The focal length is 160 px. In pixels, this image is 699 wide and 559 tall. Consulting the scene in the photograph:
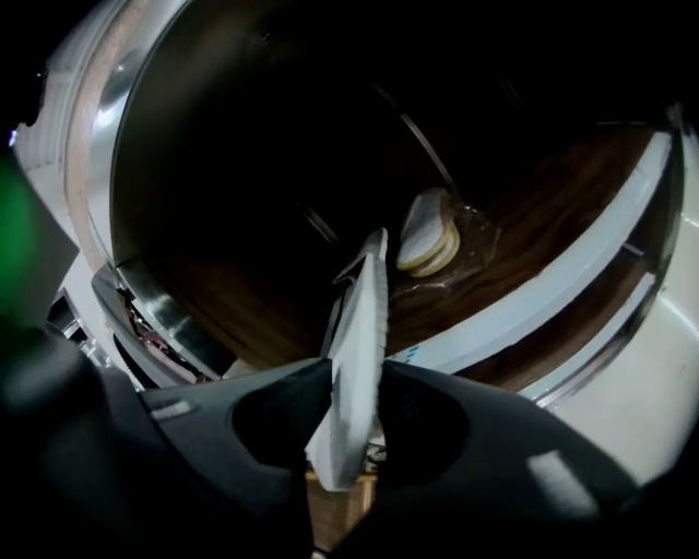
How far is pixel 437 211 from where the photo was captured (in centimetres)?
20.7

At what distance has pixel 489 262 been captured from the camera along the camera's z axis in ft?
0.39

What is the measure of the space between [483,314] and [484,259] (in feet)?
0.19

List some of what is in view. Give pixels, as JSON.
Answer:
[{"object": "slipper", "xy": [359, 326]}]

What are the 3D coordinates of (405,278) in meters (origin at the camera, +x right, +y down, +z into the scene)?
(0.064, -0.001, 0.189)

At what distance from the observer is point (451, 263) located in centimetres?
15.3

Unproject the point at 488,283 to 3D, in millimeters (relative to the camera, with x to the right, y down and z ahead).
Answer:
(109, 3, 109)

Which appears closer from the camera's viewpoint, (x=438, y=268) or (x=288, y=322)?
(x=438, y=268)

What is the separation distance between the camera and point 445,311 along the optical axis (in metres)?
0.12

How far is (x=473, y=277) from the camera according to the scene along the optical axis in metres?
0.12

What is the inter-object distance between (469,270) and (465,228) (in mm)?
69

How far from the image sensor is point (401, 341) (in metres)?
0.14

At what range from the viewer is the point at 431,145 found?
349 millimetres

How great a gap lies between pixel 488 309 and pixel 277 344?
225 millimetres

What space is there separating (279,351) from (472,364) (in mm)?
205

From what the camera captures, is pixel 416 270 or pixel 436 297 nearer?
pixel 436 297

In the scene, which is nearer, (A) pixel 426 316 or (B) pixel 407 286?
(A) pixel 426 316

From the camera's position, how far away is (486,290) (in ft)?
0.35
